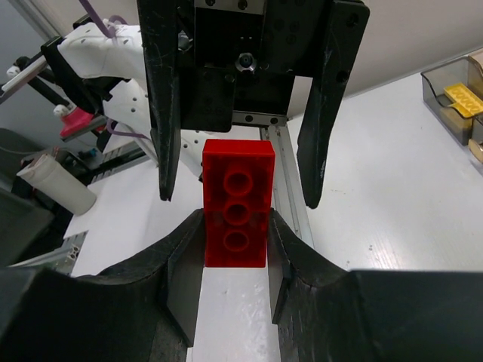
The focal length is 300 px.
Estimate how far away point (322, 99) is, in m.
0.176
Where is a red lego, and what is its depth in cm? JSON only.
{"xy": [238, 167], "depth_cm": 12.9}
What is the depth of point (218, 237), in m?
0.144
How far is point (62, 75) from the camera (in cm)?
42.2
